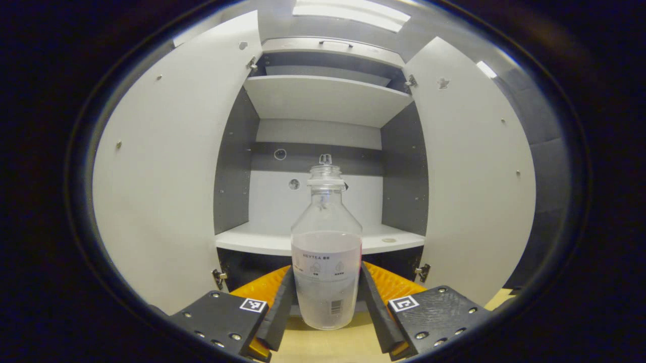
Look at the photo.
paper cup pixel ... not found
white cabinet (x, y) ... (x=397, y=240)
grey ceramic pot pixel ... no grey ceramic pot in this image
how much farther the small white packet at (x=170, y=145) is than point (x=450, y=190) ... no small white packet in view
